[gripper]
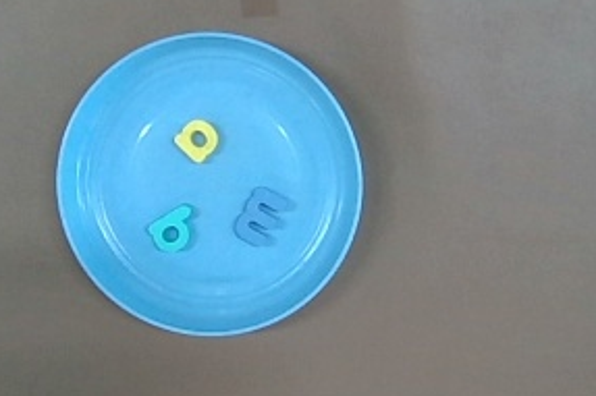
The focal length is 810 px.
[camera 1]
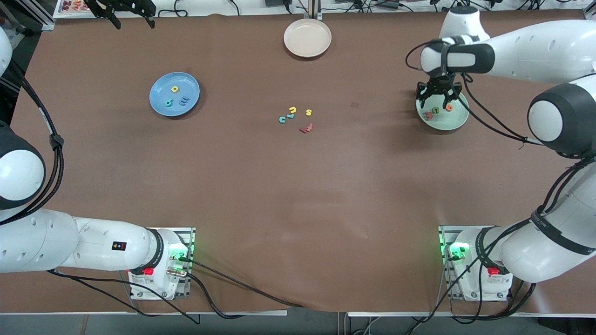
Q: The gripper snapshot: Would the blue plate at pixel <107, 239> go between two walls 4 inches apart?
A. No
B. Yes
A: A.
